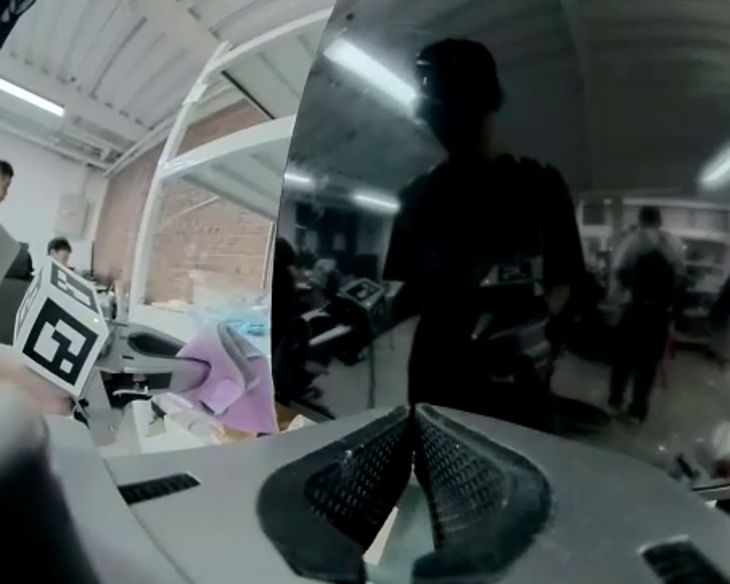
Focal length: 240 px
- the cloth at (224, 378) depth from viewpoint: 249 mm
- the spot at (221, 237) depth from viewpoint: 1467 mm
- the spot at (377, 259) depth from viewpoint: 215 mm
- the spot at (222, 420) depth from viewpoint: 265 mm
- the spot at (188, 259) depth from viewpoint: 1642 mm
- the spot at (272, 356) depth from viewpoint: 302 mm
